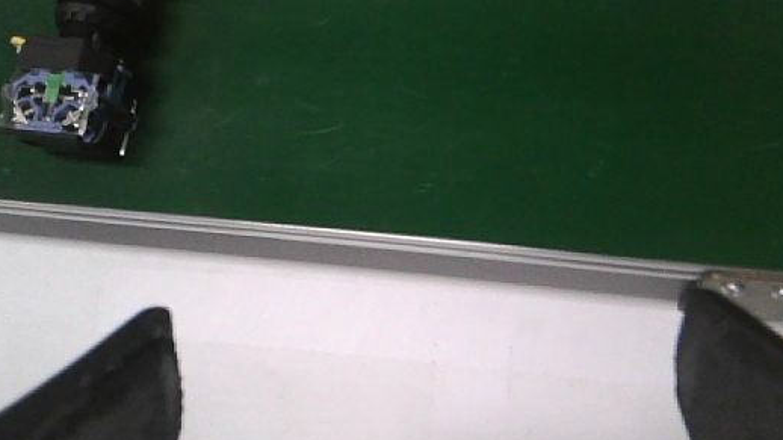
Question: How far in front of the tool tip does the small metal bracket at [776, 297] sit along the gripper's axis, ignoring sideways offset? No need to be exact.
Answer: It's 0.11 m.

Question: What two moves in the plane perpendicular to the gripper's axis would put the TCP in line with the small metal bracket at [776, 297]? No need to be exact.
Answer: It's 0.11 m right and 0.06 m down.

